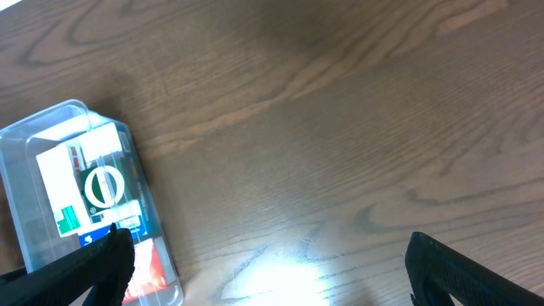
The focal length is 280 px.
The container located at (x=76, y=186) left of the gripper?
yep
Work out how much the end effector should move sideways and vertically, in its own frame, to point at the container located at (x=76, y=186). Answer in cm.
left by 26.6 cm and down by 12.9 cm
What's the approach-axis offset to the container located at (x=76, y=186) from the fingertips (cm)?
24.8 cm
